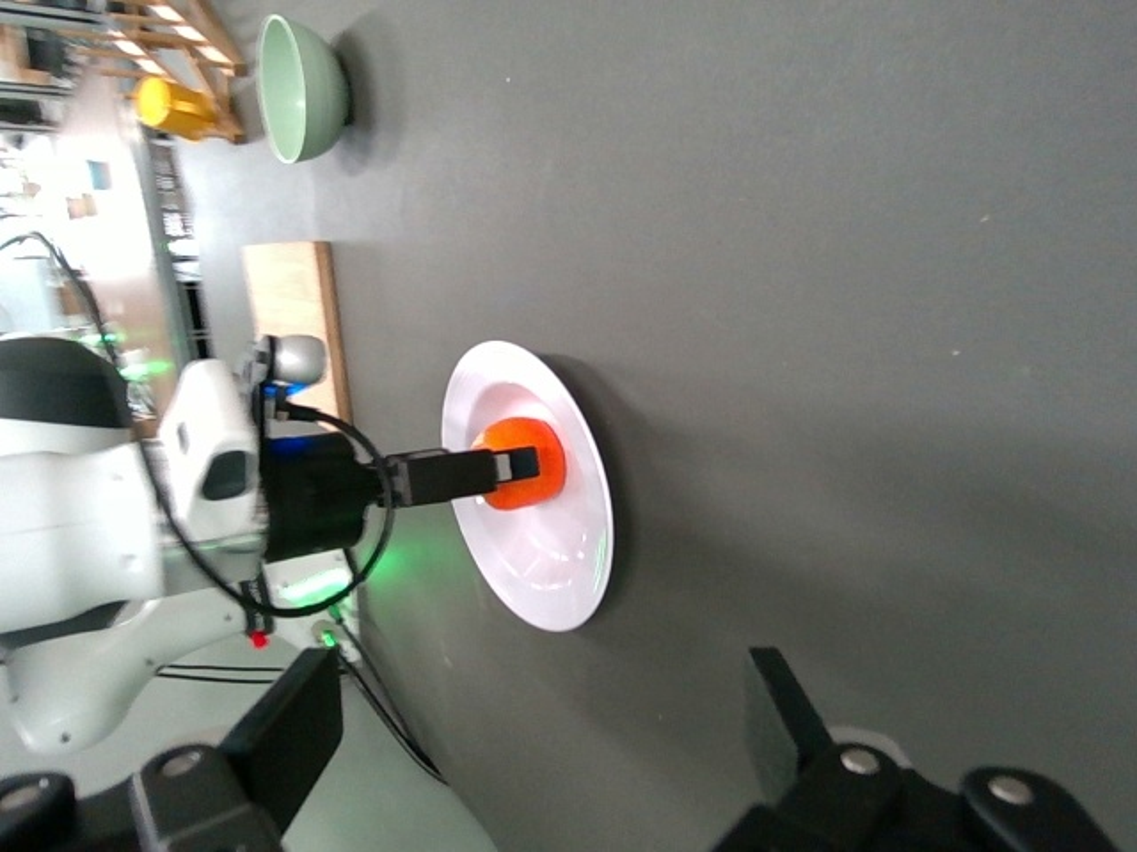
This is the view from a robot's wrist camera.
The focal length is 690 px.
Input: In the frame, is the yellow cup to the right or to the left of the pale plate seen at (542,554)?
Output: left
Input: Seen from the camera, does the yellow cup appear closer or farther than the pale plate seen at (542,554)?
Output: farther
Input: In the image, to move the yellow cup to the pale plate seen at (542,554), is the direction down or up?
Output: down
